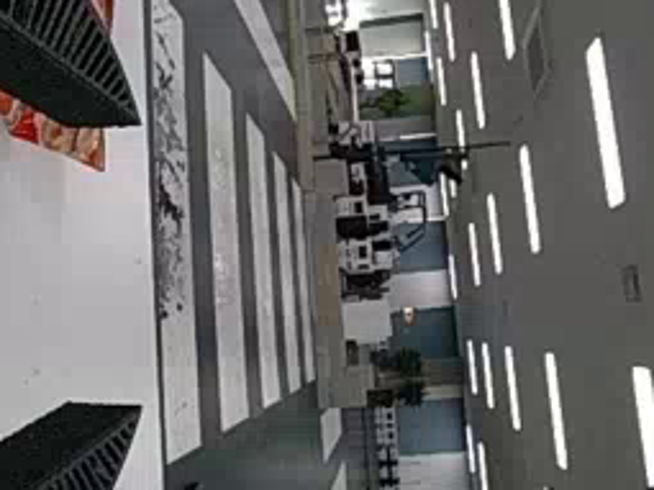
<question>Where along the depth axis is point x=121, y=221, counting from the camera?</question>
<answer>0.588 metres</answer>
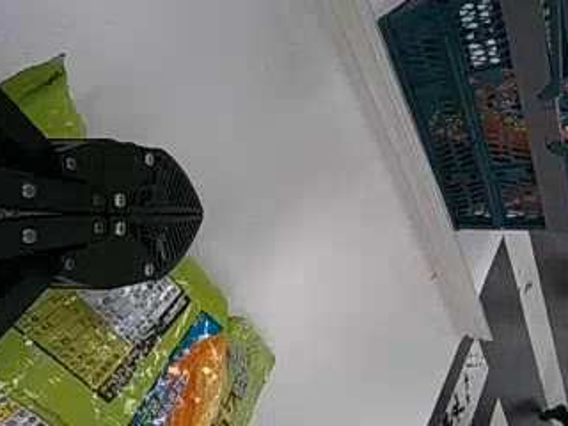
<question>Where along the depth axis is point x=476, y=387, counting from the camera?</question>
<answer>2.460 metres</answer>
